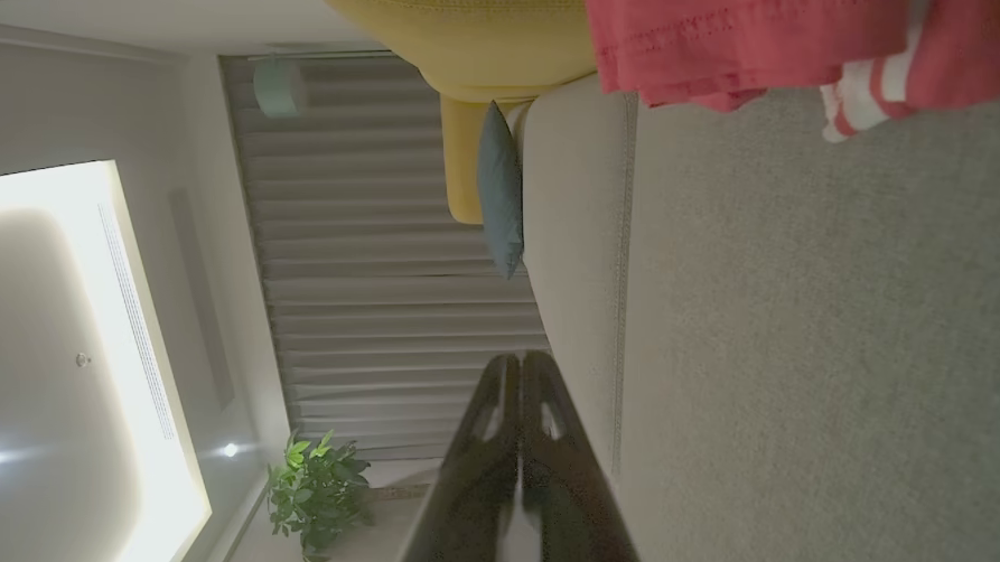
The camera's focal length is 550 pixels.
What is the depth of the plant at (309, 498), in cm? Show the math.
Physical span ≈ 71.2 cm
Edges: (273, 528), (358, 460)
Span in the image = sqrt((358 - 273)^2 + (528 - 460)^2) = 109 px
Distance from the camera = focal length * physical span / span in the image = 550 * 71.2 / 109 = 359.3 cm
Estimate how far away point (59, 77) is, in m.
2.458
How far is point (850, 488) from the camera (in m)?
0.173
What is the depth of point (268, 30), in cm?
257.5
